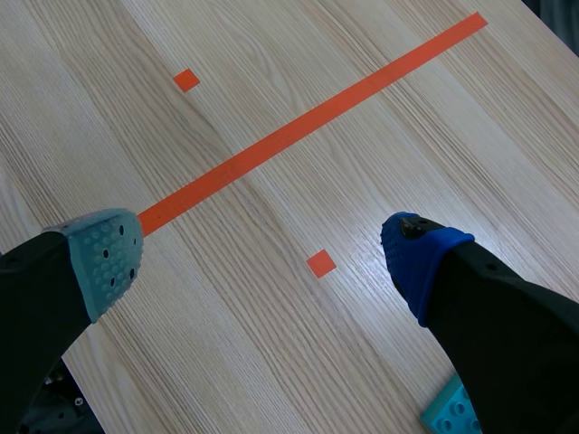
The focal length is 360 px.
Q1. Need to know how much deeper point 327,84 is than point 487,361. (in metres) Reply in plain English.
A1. 0.283 m behind.

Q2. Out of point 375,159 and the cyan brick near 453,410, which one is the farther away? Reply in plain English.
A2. Point 375,159, by depth.

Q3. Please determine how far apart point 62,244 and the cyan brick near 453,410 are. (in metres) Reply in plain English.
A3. Looks like 0.303 m.

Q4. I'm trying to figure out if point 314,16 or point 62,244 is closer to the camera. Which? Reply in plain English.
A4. Point 62,244 is the nearer one.

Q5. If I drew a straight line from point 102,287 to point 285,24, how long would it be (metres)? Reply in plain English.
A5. About 0.358 m.

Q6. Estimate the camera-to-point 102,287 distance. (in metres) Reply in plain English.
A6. 0.101 m, roughly.

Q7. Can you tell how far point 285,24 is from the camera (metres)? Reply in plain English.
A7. About 0.376 m.

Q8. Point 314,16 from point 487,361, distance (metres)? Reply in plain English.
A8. My estimate is 0.394 m.

